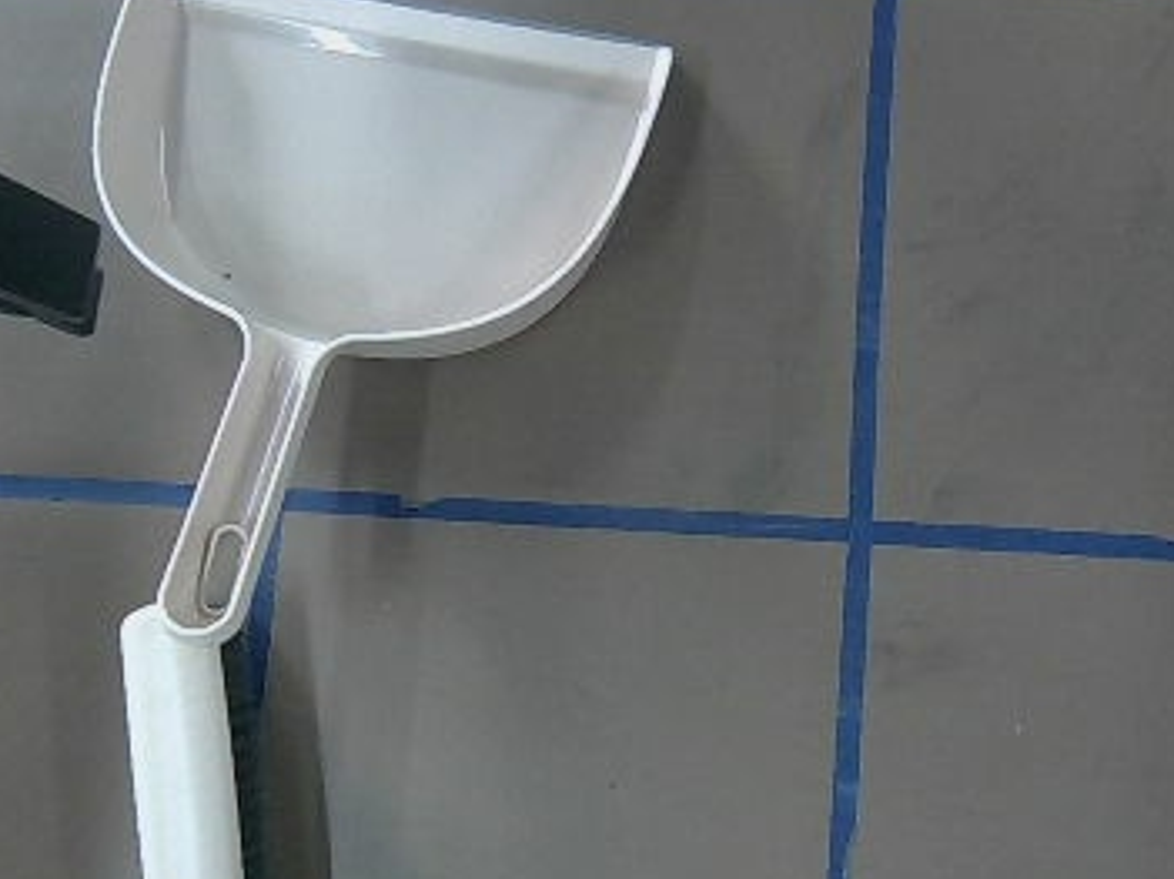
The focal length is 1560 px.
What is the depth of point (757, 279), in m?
0.65
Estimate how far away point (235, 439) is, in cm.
58.0
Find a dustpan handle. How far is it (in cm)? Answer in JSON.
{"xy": [229, 529], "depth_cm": 57.6}
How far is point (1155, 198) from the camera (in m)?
0.64
